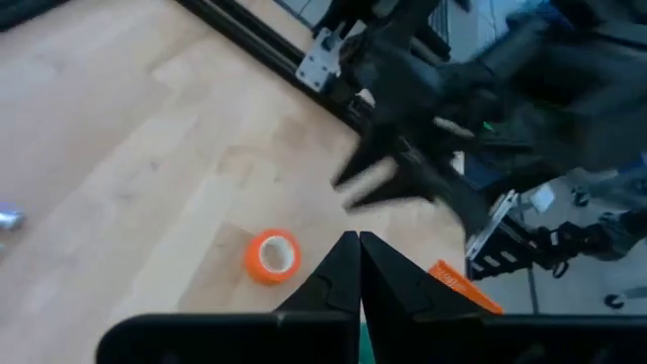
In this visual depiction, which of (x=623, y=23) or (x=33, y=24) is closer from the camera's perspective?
(x=623, y=23)

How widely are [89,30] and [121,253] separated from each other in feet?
0.947

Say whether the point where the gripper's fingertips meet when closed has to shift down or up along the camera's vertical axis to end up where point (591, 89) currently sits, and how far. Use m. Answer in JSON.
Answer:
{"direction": "up", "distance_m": 0.072}

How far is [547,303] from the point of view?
2.351 metres

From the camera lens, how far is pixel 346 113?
59.2 cm

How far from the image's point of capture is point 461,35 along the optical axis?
0.910 metres

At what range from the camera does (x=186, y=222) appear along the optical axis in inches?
14.30

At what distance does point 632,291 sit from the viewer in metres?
2.778

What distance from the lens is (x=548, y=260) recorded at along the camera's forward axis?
751 millimetres

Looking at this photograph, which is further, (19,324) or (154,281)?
(154,281)

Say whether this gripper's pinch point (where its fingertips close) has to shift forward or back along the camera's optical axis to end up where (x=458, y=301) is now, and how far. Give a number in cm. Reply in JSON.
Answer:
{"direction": "back", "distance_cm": 4.7}

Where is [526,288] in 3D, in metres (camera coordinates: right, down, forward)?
(1.406, 0.725, 2.280)

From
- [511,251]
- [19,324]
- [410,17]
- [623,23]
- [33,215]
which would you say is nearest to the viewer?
[623,23]

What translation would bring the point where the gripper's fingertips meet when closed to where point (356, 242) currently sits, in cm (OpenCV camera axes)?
(-0.1, -0.2, -1.3)

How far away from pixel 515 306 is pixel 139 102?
2421mm

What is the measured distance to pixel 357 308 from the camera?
2.45 inches

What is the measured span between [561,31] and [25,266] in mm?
447

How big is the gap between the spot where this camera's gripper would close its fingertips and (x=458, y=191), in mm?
141

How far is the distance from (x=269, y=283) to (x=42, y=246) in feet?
0.700

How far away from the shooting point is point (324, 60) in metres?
0.611

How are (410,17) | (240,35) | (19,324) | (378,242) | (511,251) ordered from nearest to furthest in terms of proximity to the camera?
(378,242) → (19,324) → (410,17) → (240,35) → (511,251)

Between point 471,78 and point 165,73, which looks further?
point 165,73

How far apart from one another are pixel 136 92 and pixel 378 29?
35.1 centimetres

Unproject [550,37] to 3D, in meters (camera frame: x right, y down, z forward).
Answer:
(0.150, -0.098, 0.216)

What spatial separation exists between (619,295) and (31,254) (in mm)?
3873

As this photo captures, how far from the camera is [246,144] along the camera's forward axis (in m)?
0.458

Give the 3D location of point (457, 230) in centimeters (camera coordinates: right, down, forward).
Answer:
(25.9, 8.8, 64.3)
